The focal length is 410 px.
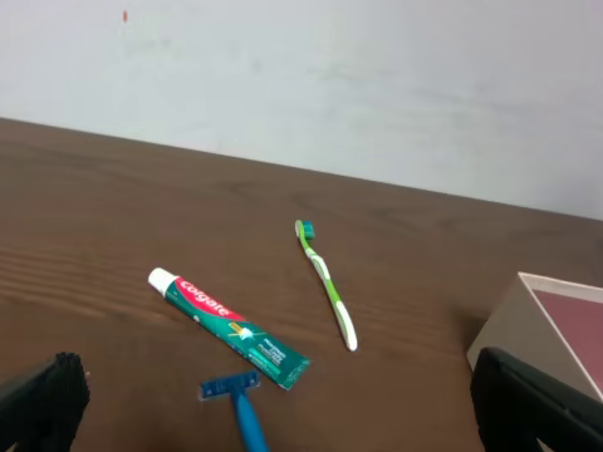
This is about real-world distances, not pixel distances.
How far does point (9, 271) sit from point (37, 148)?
0.843 ft

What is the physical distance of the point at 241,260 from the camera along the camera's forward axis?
401mm

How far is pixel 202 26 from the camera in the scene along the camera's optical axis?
1.679 feet

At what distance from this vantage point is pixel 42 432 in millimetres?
74

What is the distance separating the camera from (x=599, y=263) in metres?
0.558

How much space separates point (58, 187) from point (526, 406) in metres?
0.490

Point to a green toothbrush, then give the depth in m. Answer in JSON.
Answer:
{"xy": [328, 283], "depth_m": 0.383}

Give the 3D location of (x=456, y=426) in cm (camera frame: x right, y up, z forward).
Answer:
(10.9, -14.2, 29.5)

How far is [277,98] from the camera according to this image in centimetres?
56.4

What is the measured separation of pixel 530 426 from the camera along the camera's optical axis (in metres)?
0.078

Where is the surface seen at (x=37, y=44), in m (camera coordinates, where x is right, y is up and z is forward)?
(-0.354, 0.243, 0.515)

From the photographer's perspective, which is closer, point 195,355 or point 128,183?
point 195,355

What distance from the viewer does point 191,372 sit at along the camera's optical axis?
0.923 ft

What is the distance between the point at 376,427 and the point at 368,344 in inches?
2.92

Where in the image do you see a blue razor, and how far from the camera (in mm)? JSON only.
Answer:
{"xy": [243, 408], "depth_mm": 248}

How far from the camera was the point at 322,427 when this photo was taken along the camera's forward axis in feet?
0.885

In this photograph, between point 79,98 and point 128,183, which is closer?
point 128,183

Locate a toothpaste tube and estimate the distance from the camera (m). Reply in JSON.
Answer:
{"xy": [230, 328], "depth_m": 0.303}

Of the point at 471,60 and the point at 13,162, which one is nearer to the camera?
the point at 13,162

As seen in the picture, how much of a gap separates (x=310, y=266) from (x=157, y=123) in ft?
1.085
